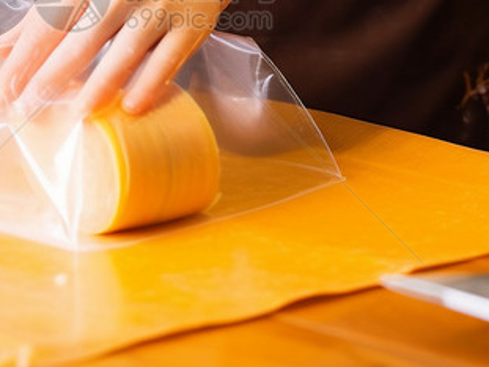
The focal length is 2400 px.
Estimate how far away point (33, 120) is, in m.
1.321
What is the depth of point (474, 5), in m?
1.619
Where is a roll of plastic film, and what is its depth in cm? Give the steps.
Pixel: (147, 166)
Opposite edges: (77, 210), (213, 129)
Size in the image = √((213 − 77)² + (210 − 129)²) = 158 px
Actual size ≈ 8.3 cm
Depth = focal length × actual size / size in the image = 2400 × 8.3 / 158 = 126.1 cm
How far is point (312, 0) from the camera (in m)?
1.604
